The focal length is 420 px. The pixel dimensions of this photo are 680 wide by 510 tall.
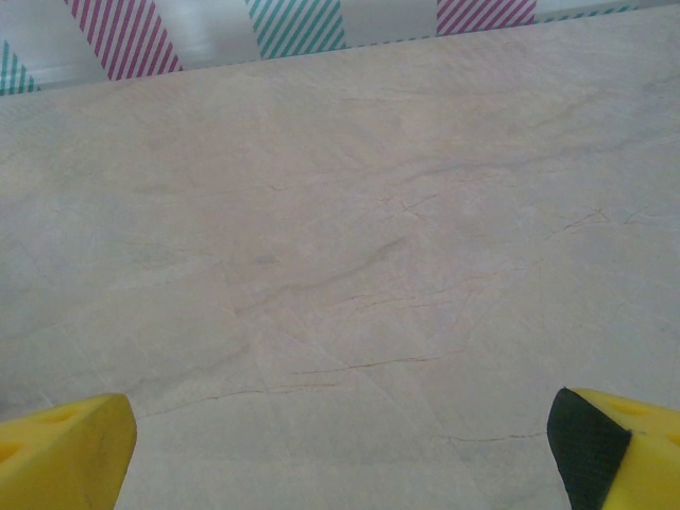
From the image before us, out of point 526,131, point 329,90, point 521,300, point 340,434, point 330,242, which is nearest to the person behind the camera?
point 340,434

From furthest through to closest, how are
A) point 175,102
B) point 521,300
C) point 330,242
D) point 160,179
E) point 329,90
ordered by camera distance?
point 175,102
point 329,90
point 160,179
point 330,242
point 521,300

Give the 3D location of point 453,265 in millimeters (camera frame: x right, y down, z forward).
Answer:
(59, 4, 207)

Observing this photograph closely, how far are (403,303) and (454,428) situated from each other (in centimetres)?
6.0

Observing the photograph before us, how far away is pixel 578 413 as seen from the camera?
83 mm

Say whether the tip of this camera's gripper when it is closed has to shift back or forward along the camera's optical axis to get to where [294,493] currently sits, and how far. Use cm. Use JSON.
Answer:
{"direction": "forward", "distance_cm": 5.9}

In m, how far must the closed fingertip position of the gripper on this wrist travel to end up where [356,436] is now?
0.077

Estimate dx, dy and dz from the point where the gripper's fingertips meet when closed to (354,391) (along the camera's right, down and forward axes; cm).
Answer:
(0.7, 2.1, 8.1)

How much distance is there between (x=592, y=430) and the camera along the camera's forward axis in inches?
3.09

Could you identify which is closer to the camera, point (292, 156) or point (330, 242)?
point (330, 242)

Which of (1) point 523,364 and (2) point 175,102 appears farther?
(2) point 175,102

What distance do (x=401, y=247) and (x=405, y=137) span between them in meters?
0.099

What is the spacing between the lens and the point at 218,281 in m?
0.226

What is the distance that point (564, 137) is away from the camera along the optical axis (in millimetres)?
256

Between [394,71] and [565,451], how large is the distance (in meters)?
0.323

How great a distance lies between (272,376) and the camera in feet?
0.603

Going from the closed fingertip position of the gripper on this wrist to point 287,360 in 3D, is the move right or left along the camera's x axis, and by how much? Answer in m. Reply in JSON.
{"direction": "left", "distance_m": 0.023}

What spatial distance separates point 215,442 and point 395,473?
0.240 ft

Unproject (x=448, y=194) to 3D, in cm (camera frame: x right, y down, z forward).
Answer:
(6.5, -3.5, 24.0)

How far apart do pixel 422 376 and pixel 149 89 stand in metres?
0.378

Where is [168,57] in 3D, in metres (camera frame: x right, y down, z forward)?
(-0.173, -0.207, 0.431)

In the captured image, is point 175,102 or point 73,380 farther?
point 175,102

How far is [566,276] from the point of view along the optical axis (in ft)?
0.631

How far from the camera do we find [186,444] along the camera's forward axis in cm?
17.0

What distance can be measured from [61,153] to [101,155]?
4.4cm

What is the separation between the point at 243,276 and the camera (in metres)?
0.224

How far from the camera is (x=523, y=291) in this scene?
19.1 cm
